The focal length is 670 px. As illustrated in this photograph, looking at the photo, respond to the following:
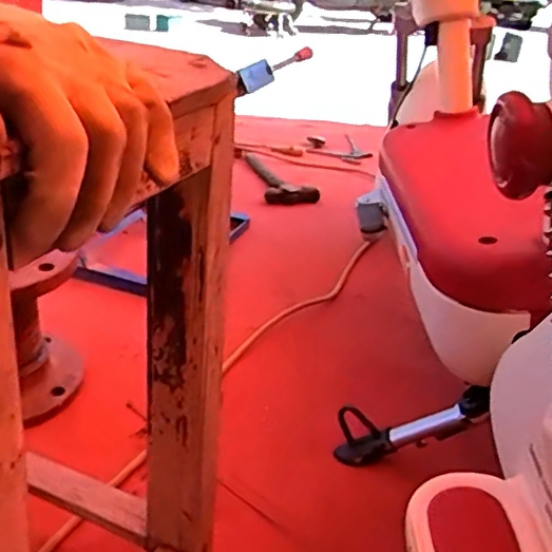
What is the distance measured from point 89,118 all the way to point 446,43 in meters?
0.905

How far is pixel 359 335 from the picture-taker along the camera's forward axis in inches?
42.93

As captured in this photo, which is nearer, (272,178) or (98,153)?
(98,153)

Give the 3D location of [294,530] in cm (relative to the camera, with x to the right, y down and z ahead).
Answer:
(2.0, 26.9, 70.9)

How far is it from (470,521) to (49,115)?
0.412 m

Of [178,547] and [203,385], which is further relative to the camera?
[178,547]

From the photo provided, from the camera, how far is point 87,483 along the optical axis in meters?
0.594

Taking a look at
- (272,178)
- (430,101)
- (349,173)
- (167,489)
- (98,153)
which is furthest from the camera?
(349,173)

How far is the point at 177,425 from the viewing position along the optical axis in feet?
1.599

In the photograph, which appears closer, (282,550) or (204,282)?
(204,282)

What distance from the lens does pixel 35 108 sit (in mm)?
231

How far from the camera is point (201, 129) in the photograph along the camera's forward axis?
1.265 feet

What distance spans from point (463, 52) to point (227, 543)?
80.9 centimetres

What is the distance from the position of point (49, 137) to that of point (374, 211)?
797 mm

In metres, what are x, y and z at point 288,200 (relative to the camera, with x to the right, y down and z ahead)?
(0.030, -0.181, 1.575)

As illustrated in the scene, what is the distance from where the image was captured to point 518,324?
0.636 m

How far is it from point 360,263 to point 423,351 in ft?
0.788

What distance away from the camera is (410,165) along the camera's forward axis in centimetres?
106.1

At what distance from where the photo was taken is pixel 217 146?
39.9 centimetres

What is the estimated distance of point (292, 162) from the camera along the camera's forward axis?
1878mm

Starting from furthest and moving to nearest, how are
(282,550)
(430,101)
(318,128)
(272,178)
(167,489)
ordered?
(318,128) > (272,178) > (430,101) > (282,550) > (167,489)

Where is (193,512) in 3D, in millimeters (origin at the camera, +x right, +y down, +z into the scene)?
(-63, 182, 517)

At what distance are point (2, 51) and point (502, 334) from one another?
0.543m
